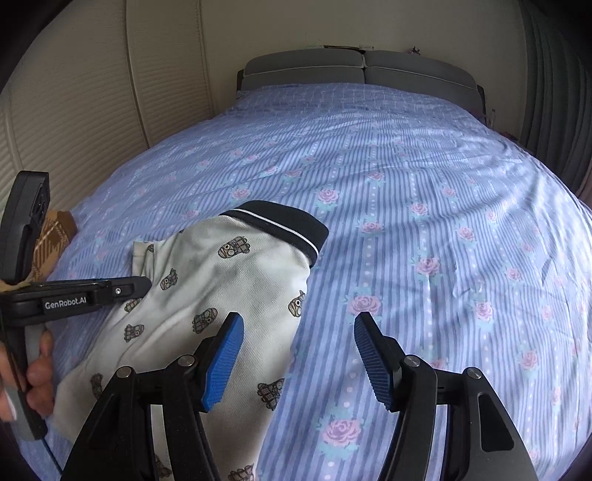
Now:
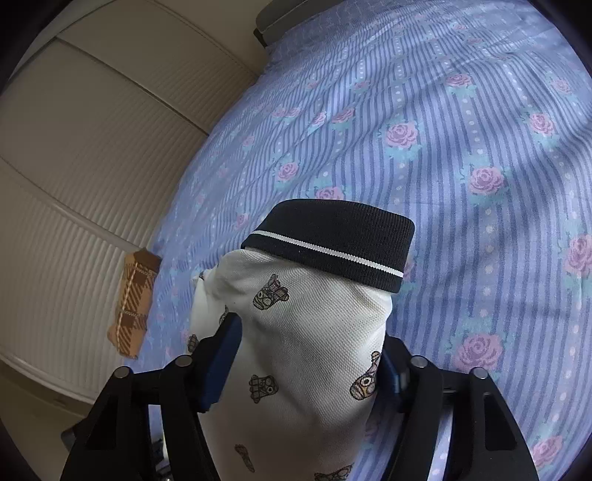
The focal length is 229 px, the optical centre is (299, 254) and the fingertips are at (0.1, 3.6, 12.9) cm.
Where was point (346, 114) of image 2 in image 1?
[296, 173]
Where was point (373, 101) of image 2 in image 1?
[316, 172]
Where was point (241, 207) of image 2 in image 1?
[194, 205]
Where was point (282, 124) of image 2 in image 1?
[240, 162]
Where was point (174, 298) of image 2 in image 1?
[98, 260]
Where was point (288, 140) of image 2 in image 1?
[242, 175]
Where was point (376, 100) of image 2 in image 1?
[318, 172]
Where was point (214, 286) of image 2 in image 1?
[173, 246]
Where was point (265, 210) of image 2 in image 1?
[217, 212]
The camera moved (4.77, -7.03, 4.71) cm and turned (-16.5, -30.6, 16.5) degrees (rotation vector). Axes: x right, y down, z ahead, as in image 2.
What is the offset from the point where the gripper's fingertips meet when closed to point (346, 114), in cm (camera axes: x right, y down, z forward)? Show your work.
Same point in image 1: (296, 173)
Lens distortion: too large to triangulate
Depth ≈ 17.0 cm
Right of the camera ≈ 4.1 cm
Down from the camera ≈ -12.3 cm
Offset = (right, down, depth) - fingertips = (4.1, -12.3, 17.0) - (0.1, 3.6, 12.9) = (4.0, -15.9, 4.1) cm
Between the fingers? no
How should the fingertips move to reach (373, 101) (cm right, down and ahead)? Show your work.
Same point in image 1: (316, 172)
Lens distortion: too large to triangulate
Depth ≈ 15.6 cm
Right of the camera ≈ 6.4 cm
Down from the camera ≈ -13.2 cm
Offset = (right, down, depth) - fingertips = (6.4, -13.2, 15.6) - (0.1, 3.6, 12.9) = (6.3, -16.8, 2.7) cm
Between the fingers? no
